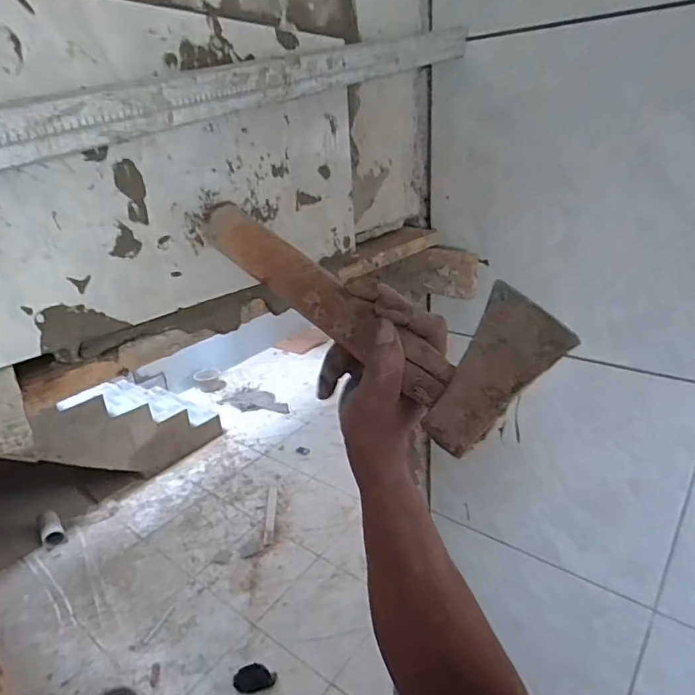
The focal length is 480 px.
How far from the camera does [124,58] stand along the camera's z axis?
32.5 cm

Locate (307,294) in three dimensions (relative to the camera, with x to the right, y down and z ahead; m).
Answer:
(-0.028, -0.038, 0.342)

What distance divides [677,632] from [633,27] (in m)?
0.856

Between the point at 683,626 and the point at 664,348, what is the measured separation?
0.473 metres

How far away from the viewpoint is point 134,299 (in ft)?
1.192

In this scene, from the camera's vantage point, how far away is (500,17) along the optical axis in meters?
0.567

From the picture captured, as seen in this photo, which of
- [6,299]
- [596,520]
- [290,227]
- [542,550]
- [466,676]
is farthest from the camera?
[542,550]

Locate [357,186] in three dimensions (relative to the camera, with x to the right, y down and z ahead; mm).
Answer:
(13, -194, 579)

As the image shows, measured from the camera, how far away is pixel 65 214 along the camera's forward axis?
316 mm

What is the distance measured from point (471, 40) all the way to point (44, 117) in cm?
52.7

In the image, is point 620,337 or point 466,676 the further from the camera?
point 620,337

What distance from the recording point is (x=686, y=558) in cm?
68.4

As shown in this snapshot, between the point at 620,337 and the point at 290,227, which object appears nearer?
the point at 290,227

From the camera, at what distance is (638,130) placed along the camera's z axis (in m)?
0.516

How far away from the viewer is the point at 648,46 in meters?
0.495

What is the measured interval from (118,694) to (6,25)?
2.588 meters

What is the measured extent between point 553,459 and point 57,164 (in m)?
0.732

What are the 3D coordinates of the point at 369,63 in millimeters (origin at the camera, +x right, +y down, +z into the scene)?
(22, -274, 464)

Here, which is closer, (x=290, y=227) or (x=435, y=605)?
(x=435, y=605)

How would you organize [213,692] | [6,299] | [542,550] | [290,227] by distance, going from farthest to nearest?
[213,692]
[542,550]
[290,227]
[6,299]

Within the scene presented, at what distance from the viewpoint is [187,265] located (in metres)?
0.394

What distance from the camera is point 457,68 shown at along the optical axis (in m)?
0.621

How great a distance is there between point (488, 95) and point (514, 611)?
92.6cm
